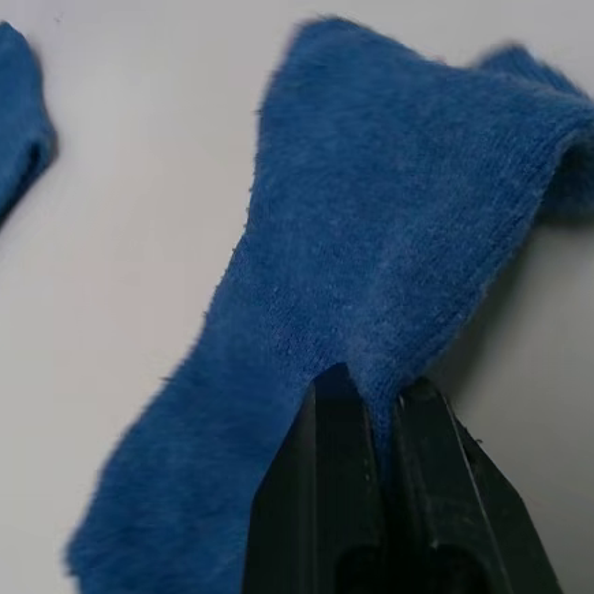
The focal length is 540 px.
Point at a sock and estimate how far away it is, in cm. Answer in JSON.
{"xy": [407, 170], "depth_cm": 9.7}
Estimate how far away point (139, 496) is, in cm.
10.4
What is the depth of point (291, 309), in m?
0.111
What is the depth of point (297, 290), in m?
0.112
